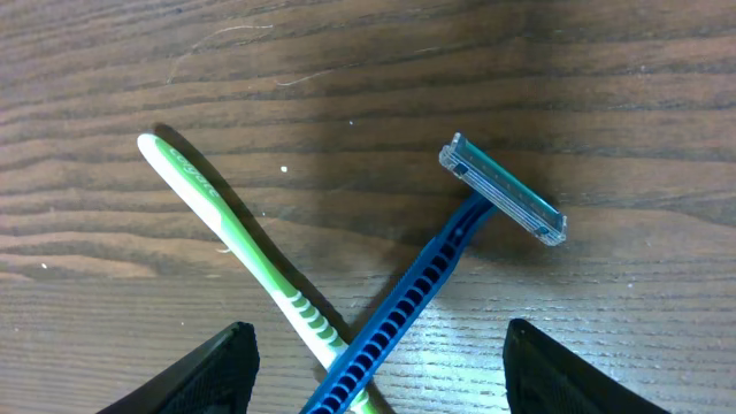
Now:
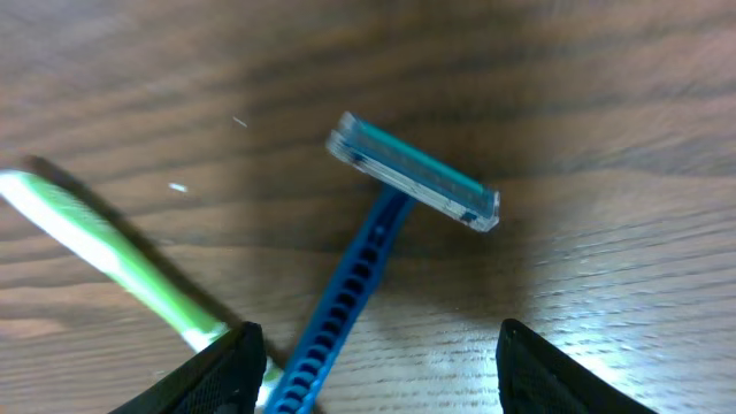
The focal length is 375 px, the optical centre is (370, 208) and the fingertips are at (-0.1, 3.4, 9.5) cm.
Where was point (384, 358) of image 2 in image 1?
[438, 343]
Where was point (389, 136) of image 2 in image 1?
[484, 154]
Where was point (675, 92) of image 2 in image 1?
[730, 156]
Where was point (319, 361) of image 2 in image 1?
[381, 346]
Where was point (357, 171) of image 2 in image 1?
[454, 178]
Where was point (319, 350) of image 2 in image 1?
[383, 335]
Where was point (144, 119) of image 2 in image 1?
[265, 105]
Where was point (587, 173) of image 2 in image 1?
[645, 210]
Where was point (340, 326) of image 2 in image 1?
[406, 316]
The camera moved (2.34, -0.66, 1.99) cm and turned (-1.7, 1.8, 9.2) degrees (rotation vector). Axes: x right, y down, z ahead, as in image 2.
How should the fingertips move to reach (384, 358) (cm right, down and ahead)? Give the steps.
In image 1: (438, 343)
Lens distortion: small
Without the rotation = (438, 343) rotated by (1.7, -1.8, -9.2) degrees = (445, 318)
Parallax in x = 445 - 384 = 61 px
Pixels from centre = 445 - 370 = 75 px
Depth = (focal length · move right - pixels from centre · move ahead) / parallax = (375 · 2.34 - 75 · 1.99) / 61 = (877.5 - 149.25) / 61 = 728.25 / 61 = 11.9 cm
Right of the camera = (x - centre x) · depth / focal length = (384 - 370) · 11.9 / 375 = 0.4 cm
Down from the camera = (y - centre y) · depth / focal length = (358 - 208) · 11.9 / 375 = 4.8 cm
Offset = (right, down, depth) - fingertips = (0.4, 4.8, 11.9) - (-0.1, 3.4, 9.5) = (0.5, 1.4, 2.4) cm
Between the fingers? no
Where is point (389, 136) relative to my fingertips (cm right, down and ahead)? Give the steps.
In image 1: (484, 154)
Lens distortion: small
Without the rotation = (484, 154) rotated by (1.7, -1.8, -9.2) degrees = (461, 127)
Parallax in x = 461 - 389 = 72 px
Pixels from centre = 461 - 370 = 91 px
Depth = (focal length · move right - pixels from centre · move ahead) / parallax = (375 · 2.34 - 91 · 1.99) / 72 = (877.5 - 181.09) / 72 = 696.41 / 72 = 9.7 cm
Right of the camera = (x - centre x) · depth / focal length = (389 - 370) · 9.7 / 375 = 0.5 cm
Down from the camera = (y - centre y) · depth / focal length = (136 - 208) · 9.7 / 375 = -1.9 cm
Offset = (right, down, depth) - fingertips = (0.5, -1.9, 9.7) - (-0.1, 3.4, 9.5) = (0.6, -5.3, 0.2) cm
Between the fingers? no
